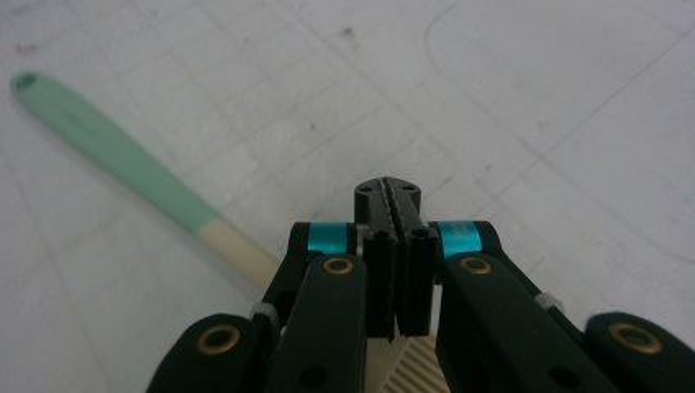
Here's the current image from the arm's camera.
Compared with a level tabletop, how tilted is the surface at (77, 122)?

About 0°.

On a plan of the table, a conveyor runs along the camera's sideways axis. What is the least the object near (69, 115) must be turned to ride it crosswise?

About 54°.

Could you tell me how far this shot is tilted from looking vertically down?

About 25°.

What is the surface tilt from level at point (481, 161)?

About 0°.

